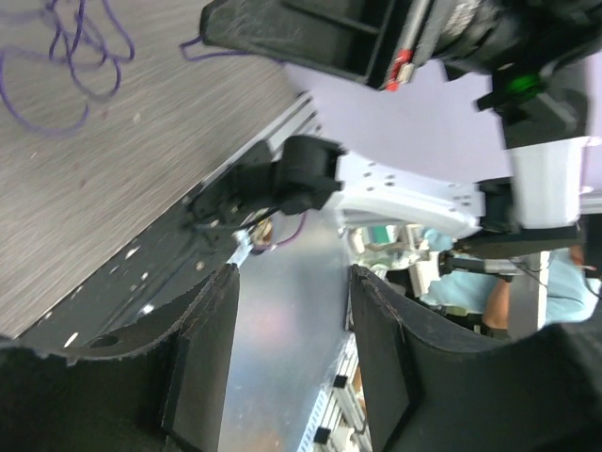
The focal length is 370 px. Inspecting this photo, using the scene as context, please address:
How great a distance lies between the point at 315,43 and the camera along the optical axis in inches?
6.81

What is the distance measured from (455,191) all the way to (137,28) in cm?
40.6

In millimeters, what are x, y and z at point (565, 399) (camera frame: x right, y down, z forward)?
(25, 16, 34)

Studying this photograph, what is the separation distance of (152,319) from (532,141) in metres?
0.288

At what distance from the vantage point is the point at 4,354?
0.034 meters

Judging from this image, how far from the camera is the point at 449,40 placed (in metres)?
0.203

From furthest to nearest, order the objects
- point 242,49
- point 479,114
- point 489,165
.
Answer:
1. point 489,165
2. point 479,114
3. point 242,49

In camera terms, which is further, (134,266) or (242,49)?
(134,266)

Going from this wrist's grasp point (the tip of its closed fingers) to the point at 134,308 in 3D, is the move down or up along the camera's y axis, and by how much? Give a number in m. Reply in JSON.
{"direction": "down", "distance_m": 0.061}

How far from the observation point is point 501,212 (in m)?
0.448

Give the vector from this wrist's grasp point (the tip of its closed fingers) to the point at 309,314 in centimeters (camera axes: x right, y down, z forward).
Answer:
(1.8, 13.9, 52.7)

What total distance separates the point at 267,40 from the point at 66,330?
28.5cm

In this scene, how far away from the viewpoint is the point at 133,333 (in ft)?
0.261

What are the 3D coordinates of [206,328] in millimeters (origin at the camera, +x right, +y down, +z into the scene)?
(-24, 25, 93)

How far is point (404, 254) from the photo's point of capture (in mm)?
838

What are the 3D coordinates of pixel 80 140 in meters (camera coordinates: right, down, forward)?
(-0.196, -0.077, 0.323)

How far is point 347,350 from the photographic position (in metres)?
0.817

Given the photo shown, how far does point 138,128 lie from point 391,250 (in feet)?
2.074

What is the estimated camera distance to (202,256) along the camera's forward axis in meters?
0.445

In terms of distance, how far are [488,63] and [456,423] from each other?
24.3 cm

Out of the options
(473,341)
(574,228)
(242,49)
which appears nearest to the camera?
(473,341)

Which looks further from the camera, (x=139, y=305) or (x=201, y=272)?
(x=201, y=272)

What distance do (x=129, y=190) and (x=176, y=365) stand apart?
333 millimetres

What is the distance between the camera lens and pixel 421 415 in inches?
2.60

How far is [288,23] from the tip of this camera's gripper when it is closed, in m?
0.110

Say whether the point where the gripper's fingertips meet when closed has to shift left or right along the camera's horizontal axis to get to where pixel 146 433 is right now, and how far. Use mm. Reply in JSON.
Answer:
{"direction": "left", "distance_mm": 24}

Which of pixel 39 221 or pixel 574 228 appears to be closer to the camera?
pixel 39 221
